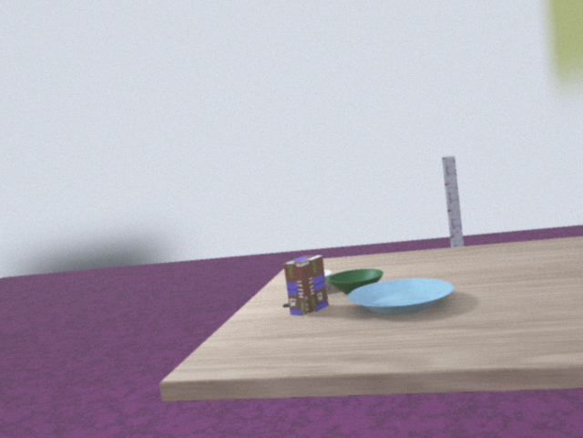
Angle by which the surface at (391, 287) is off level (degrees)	31 degrees
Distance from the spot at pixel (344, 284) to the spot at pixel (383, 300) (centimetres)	9.4 cm
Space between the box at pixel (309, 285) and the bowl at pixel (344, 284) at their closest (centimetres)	5.0 cm
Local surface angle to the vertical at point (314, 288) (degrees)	0 degrees
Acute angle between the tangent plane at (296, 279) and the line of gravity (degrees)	0 degrees
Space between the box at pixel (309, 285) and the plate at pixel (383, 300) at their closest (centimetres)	4.7 cm
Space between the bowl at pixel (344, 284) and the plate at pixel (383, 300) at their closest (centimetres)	1.3 cm
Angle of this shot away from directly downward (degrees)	83 degrees
